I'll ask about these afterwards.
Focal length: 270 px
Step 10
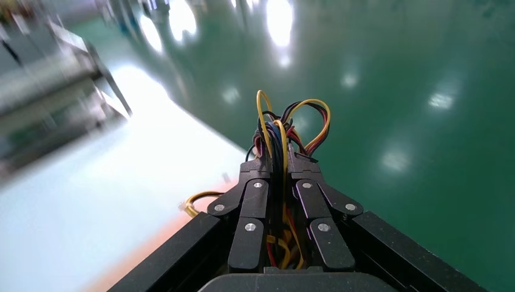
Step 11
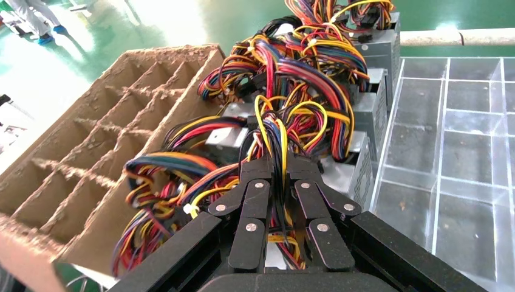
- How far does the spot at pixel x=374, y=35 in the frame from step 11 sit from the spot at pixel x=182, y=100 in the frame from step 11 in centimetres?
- approx 29.7 centimetres
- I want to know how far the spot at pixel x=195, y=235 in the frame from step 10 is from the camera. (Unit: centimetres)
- The camera is 8.7 centimetres from the spot at pixel x=195, y=235 in the frame from step 10.
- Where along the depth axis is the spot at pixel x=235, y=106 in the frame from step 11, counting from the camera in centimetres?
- About 38.7 centimetres from the camera.
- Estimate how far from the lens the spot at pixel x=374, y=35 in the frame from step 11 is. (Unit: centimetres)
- Estimated at 38.8 centimetres.
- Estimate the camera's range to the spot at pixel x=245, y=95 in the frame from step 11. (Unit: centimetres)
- Around 37.9 centimetres.
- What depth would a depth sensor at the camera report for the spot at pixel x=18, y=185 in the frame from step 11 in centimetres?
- 40.7 centimetres.
